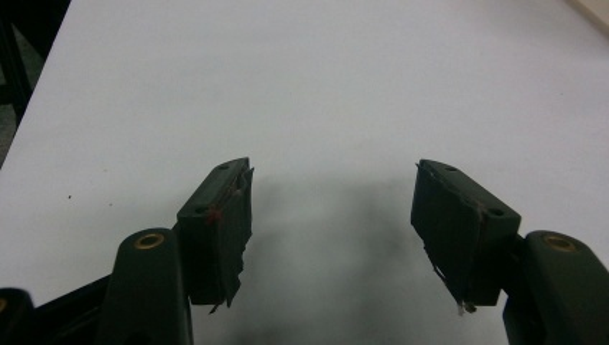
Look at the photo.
- The spot at pixel (500, 196) or the spot at pixel (470, 321), farther from camera?
[1] the spot at pixel (470, 321)
[2] the spot at pixel (500, 196)
- 2
- Estimate, in the real 3D scene, the distance from the spot at pixel (470, 321) to the spot at pixel (16, 233).
[1] 258 millimetres
[2] 159 millimetres
- 2
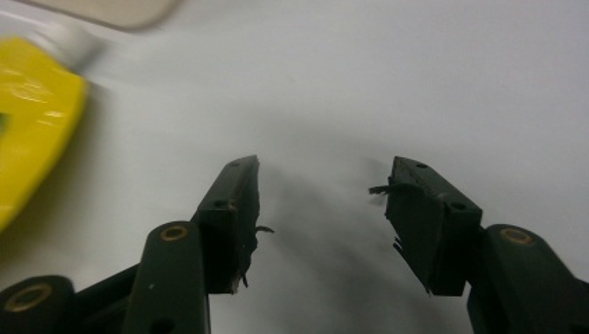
- The spot at pixel (399, 20) or the spot at pixel (585, 105), farther from camera?
[1] the spot at pixel (399, 20)
[2] the spot at pixel (585, 105)
- 1
- Estimate, in the real 3D scene, the distance from the spot at pixel (186, 189) to the spot at pixel (49, 35).
[1] 247 millimetres
[2] 162 millimetres
[3] 106 millimetres
- 3
